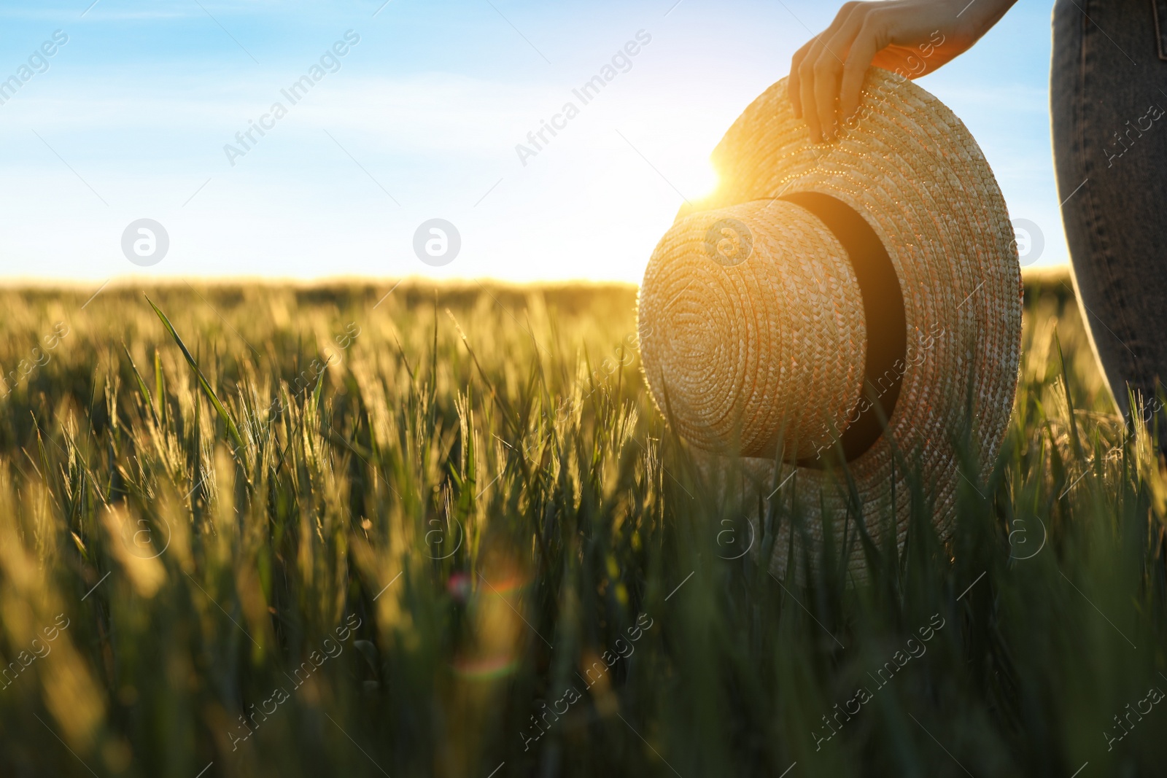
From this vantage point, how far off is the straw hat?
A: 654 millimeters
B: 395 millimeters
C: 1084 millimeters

A

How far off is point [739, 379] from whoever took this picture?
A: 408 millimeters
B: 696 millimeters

B

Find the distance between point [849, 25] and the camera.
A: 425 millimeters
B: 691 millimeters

B

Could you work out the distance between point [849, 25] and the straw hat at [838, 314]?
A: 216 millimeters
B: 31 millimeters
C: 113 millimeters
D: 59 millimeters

A

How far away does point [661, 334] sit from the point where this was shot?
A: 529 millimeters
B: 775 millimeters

B

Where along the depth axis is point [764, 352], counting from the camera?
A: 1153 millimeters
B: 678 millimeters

B

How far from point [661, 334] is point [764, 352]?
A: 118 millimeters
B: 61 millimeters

A

